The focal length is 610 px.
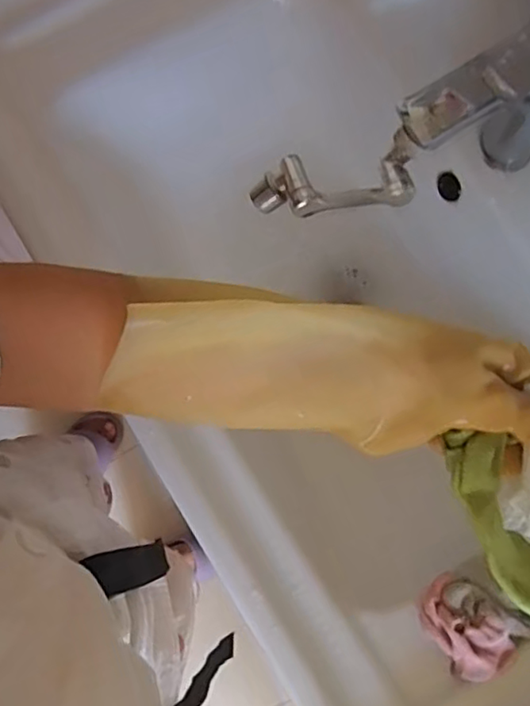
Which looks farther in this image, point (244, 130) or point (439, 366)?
point (244, 130)

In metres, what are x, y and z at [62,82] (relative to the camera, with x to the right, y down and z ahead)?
(-0.187, -0.249, 0.577)

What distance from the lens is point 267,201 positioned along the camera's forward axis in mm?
458

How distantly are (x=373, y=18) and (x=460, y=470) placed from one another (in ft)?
1.52

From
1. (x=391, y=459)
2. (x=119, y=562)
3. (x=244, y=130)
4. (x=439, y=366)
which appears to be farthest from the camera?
(x=244, y=130)

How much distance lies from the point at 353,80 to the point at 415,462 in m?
0.40

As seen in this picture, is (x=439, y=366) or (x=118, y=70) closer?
(x=439, y=366)

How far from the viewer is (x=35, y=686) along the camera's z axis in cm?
26.3

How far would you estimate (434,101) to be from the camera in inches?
18.48

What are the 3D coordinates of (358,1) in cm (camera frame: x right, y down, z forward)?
(8.8, -32.8, 58.5)

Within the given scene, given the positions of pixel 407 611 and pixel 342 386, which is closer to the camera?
pixel 342 386

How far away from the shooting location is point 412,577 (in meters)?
0.47

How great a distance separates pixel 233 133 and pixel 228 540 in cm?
42.9

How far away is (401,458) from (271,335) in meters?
0.23

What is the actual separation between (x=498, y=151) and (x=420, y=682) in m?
0.44

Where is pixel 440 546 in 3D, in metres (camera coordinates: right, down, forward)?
(0.138, 0.153, 0.468)

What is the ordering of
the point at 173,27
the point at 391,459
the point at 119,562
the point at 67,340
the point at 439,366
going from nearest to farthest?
1. the point at 67,340
2. the point at 439,366
3. the point at 119,562
4. the point at 391,459
5. the point at 173,27

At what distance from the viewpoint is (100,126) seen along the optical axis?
2.026 ft

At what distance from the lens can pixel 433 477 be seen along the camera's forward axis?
481 millimetres

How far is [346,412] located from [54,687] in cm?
19.5

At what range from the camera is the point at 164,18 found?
22.97 inches

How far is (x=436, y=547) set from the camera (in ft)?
1.54

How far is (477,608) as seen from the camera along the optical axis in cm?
42.5
